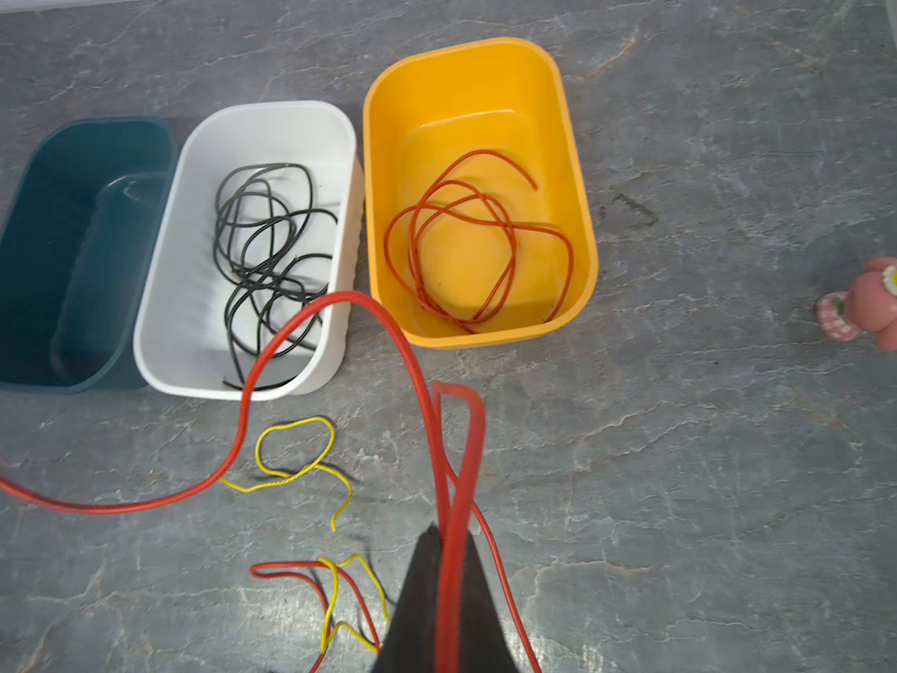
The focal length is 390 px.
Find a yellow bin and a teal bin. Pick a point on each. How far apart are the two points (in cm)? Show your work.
Yellow bin: pixel (460, 99), depth ≈ 36.8 cm
Teal bin: pixel (49, 335), depth ≈ 38.4 cm
Offset across the image ≈ 45.8 cm
Depth offset = 38.4 - 36.8 = 1.6 cm
Straight-line distance = √(offset across the image² + depth offset²) = √(45.8² + 1.6²) = 45.8 cm
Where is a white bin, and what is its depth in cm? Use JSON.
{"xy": [303, 133], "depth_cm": 36.6}
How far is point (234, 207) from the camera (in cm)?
39.4
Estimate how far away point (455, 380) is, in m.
0.329
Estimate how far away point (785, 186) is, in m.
0.330
